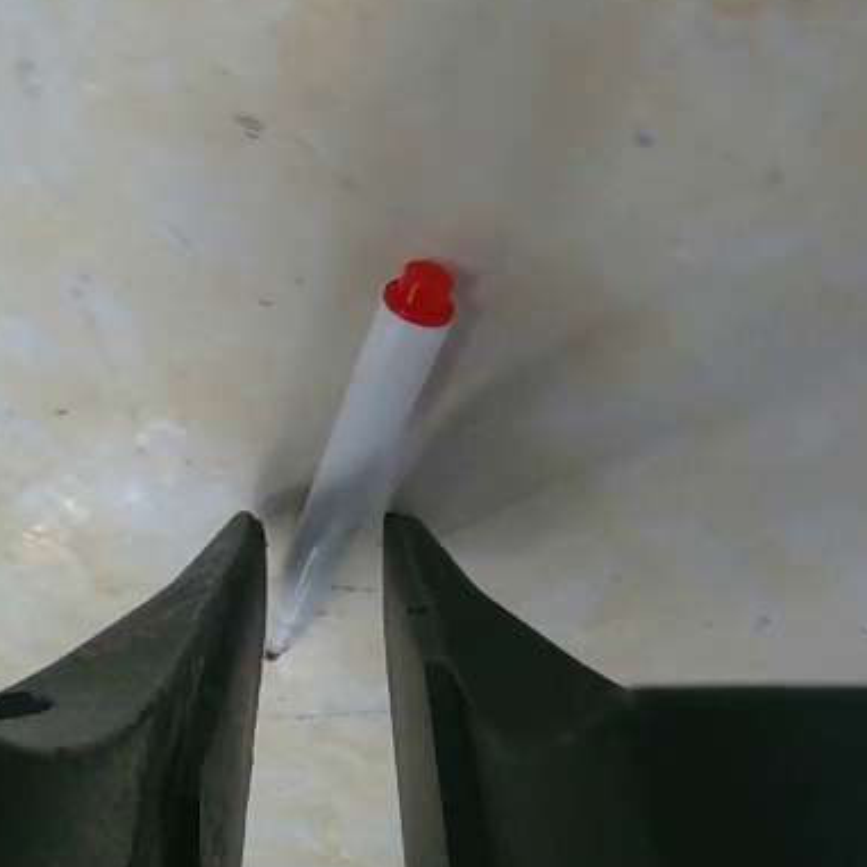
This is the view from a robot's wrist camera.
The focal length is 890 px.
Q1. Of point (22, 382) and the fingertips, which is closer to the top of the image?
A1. Point (22, 382).

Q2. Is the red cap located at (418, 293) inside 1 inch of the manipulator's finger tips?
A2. No.

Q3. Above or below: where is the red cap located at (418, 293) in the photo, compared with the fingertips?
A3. Above.

